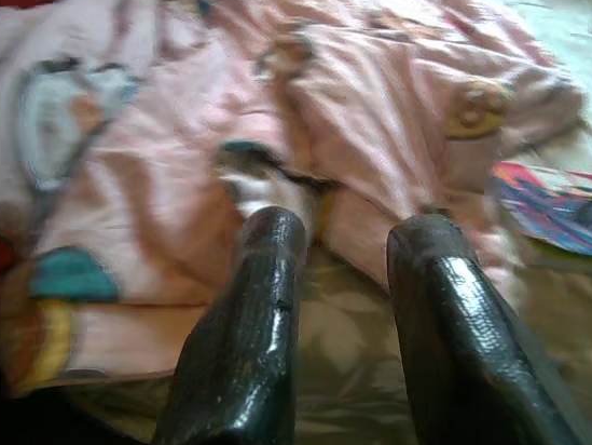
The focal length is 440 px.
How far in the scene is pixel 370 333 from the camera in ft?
1.052

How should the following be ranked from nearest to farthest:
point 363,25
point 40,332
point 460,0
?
point 40,332 < point 363,25 < point 460,0

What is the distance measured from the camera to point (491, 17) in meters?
0.827

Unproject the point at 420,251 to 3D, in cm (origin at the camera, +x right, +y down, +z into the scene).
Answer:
(2.3, 0.5, 7.9)

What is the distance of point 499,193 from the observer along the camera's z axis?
410 mm

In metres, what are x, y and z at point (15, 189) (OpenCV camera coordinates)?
(-0.182, -0.021, 0.286)

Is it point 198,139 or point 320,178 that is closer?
point 320,178

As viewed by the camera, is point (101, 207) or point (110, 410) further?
point (110, 410)

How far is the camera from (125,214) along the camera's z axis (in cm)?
30.0

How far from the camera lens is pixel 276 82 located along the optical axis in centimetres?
39.0

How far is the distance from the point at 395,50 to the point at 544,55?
432 millimetres

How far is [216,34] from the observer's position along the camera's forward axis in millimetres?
566

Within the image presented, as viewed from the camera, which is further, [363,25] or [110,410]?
[363,25]

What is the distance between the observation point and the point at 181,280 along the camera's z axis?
288mm

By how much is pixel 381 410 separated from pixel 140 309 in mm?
211

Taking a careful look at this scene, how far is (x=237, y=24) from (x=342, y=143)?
14.74 inches

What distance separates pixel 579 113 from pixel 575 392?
0.401m

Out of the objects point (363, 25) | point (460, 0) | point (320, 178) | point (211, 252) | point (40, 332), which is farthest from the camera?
point (460, 0)

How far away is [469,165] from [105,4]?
0.424 meters

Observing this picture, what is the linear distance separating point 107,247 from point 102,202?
0.035 metres

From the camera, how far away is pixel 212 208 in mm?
294

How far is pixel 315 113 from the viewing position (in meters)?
0.340

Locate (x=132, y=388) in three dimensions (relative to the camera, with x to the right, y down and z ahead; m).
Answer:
(-0.127, 0.128, 0.343)
